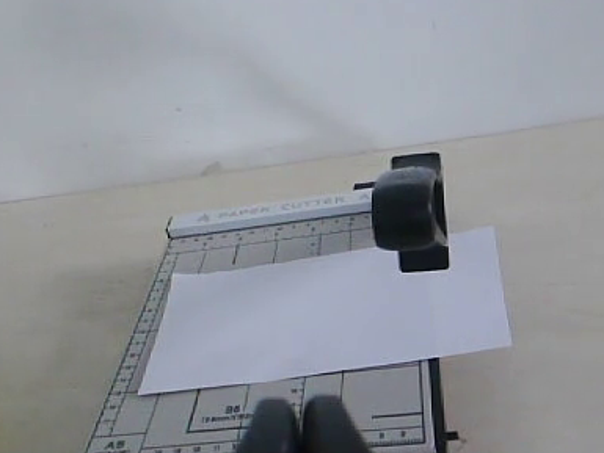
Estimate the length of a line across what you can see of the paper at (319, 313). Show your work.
True size ≈ 20.4 cm
Endpoints: (157, 338), (500, 287)
Apparent size = √((500 − 157)² + (338 − 287)²) = 347 px
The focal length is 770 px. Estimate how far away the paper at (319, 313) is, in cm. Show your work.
Depth = focal length × true size ÷ apparent size = 770 × 20.4 ÷ 347 = 45.3 cm
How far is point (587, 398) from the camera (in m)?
0.404
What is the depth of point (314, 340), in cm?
43.1
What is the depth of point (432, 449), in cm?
35.3
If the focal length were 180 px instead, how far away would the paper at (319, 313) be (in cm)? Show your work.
Depth = focal length × true size ÷ apparent size = 180 × 20.4 ÷ 347 = 10.6 cm
